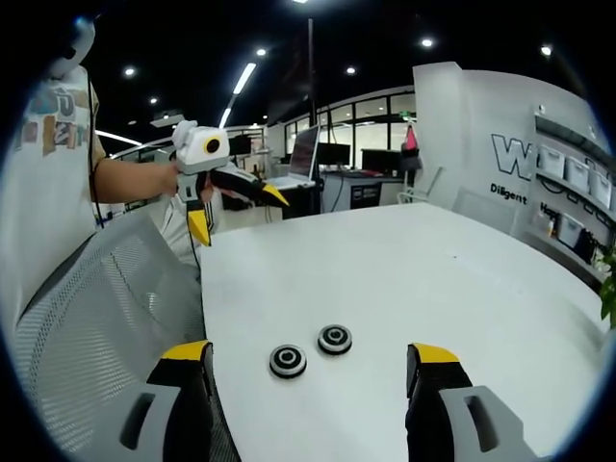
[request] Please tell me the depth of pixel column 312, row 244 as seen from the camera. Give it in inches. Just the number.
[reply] 20.0
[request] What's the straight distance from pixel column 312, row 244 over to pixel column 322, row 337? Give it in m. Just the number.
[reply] 0.298
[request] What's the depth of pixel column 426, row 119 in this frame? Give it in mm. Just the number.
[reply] 1729
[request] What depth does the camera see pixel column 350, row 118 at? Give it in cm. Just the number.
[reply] 341.8
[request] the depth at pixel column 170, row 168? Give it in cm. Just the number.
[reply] 25.2
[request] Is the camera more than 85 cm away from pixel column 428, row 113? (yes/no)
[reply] Yes
